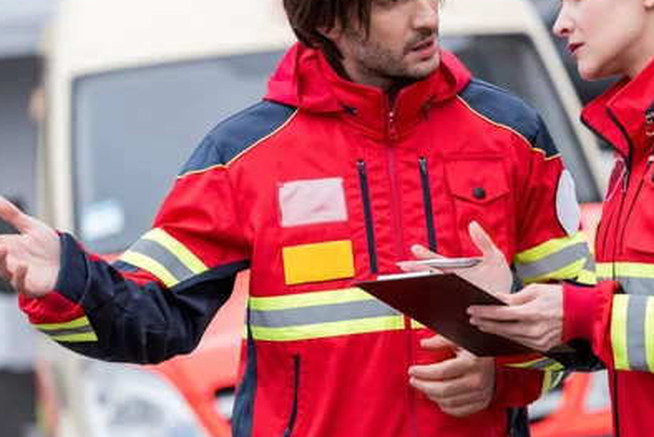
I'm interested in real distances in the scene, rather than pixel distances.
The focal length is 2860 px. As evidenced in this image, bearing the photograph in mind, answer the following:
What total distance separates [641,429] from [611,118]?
544 millimetres

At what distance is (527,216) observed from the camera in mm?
5628

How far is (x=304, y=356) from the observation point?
5.31 meters

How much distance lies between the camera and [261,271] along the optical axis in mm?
5356

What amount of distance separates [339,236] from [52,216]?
4357mm

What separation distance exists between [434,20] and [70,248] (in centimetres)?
87

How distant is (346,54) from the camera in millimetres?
5540

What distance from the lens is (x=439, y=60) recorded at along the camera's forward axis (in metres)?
5.46

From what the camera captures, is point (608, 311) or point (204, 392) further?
point (204, 392)

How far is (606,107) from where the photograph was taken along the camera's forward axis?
503 cm

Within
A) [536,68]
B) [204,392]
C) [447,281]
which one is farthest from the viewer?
[536,68]

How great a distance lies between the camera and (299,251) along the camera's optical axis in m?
5.33

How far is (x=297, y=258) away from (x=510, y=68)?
4625 mm

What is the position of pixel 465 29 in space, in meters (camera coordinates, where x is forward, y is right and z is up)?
(9.91, 0.48, 0.66)

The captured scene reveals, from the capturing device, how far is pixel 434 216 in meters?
5.37

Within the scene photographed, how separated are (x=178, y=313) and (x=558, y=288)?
0.86 meters

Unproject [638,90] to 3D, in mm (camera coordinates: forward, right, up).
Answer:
(4887, 532, 219)

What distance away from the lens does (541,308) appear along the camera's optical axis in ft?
15.6

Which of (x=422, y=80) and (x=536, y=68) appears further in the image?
(x=536, y=68)

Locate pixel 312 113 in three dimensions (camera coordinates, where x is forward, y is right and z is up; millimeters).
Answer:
(5459, -27, 199)

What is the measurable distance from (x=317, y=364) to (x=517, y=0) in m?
5.09

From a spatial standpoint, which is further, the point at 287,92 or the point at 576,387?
the point at 576,387

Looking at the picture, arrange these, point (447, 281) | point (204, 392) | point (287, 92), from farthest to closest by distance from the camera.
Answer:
1. point (204, 392)
2. point (287, 92)
3. point (447, 281)
